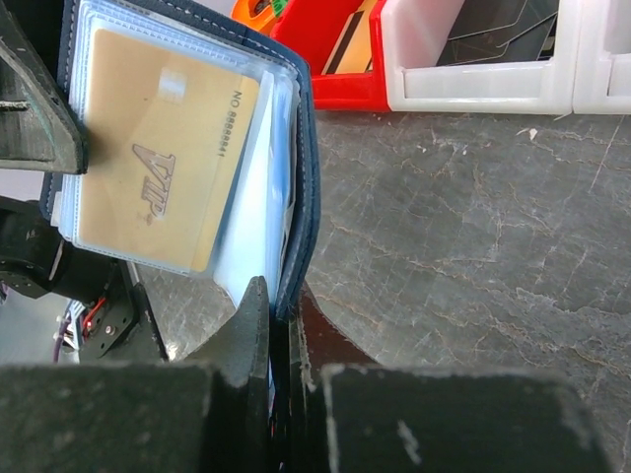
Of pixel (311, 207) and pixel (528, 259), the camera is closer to pixel (311, 207).
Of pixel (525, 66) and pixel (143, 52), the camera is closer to pixel (143, 52).
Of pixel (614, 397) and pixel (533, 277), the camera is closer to pixel (614, 397).
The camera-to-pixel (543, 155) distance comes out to twenty-seven centimetres.
